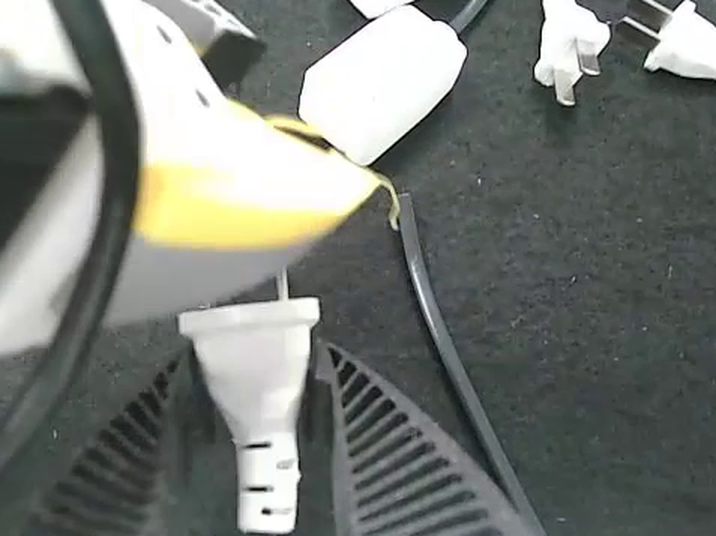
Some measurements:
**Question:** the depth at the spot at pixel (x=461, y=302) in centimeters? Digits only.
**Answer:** 20.3

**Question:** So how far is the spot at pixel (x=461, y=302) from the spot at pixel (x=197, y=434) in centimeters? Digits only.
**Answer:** 11.1

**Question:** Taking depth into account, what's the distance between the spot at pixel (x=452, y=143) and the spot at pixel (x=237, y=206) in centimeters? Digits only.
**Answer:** 15.7

